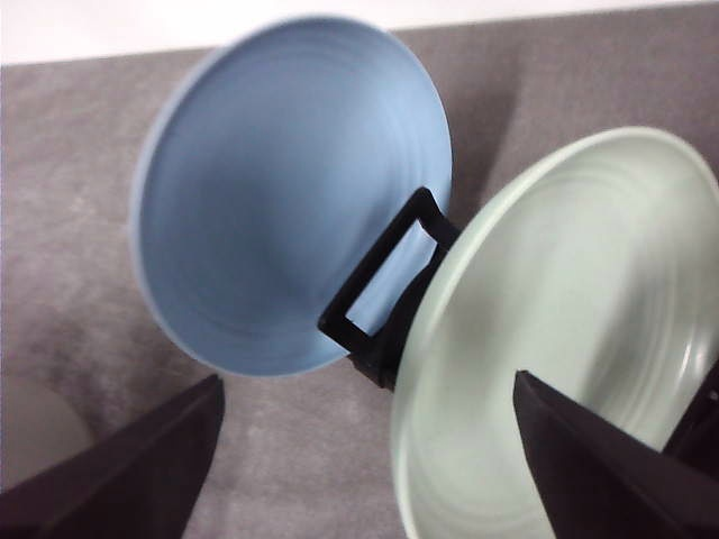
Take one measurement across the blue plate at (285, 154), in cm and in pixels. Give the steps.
Real span ≈ 18.9 cm
Edges: (175, 343), (390, 36)
Apparent span = √((390 - 175)² + (343 - 36)²) = 375 px
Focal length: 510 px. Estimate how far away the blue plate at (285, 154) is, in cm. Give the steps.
Depth = focal length × real span / apparent span = 510 × 18.9 / 375 = 25.7 cm
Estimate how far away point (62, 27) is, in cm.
59.5
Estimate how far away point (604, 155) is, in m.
0.188
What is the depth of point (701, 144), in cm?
33.6
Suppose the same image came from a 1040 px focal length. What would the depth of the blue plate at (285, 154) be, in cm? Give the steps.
Depth = focal length × real span / apparent span = 1040 × 18.9 / 375 = 52.4 cm
